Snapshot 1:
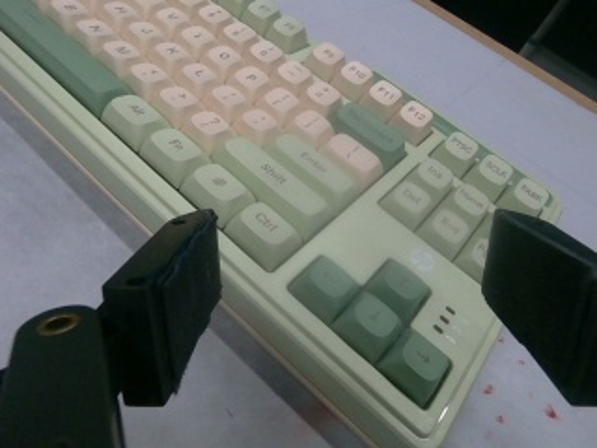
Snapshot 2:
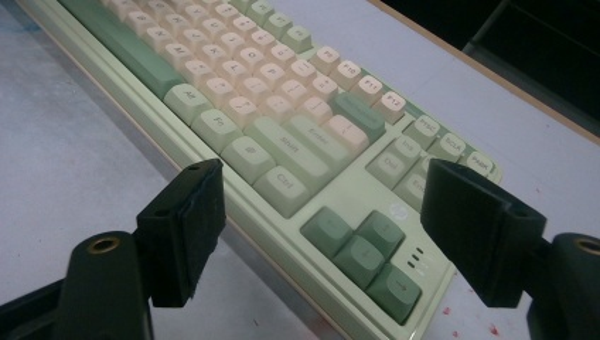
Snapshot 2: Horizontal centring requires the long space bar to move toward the right.
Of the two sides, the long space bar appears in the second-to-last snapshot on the left.
